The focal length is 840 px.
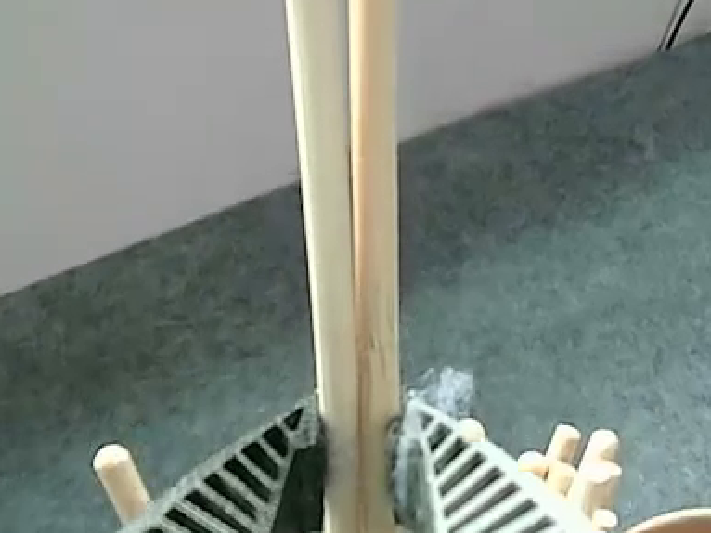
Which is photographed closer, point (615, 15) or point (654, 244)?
point (654, 244)

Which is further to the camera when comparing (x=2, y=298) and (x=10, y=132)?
(x=2, y=298)

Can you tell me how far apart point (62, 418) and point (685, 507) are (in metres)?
0.283

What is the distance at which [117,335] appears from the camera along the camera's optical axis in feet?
1.374

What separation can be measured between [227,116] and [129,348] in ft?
0.418

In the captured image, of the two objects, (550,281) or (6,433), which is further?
(550,281)

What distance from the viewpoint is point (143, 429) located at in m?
0.382

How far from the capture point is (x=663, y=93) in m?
0.571

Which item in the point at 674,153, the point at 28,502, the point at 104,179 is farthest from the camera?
the point at 674,153

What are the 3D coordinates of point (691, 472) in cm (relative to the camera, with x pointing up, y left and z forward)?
(-9.4, -15.3, 37.6)

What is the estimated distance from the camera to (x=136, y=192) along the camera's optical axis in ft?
1.429

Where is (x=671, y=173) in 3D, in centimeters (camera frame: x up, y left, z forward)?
(5.7, -19.5, 51.5)

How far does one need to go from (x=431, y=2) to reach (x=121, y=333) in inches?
9.43

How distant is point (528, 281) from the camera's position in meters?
0.451

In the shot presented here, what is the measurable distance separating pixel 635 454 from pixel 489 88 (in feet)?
0.828

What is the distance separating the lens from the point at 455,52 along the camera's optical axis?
1.622ft

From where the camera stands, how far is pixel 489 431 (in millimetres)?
387

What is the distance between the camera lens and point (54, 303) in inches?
16.98

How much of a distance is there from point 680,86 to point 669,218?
0.447ft

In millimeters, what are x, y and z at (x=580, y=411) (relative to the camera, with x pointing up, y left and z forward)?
(-69, -108, 396)

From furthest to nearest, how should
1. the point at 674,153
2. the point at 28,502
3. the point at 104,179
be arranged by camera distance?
the point at 674,153 > the point at 104,179 > the point at 28,502

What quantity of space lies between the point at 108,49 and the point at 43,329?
0.465 feet

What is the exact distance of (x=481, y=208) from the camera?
1.605 feet
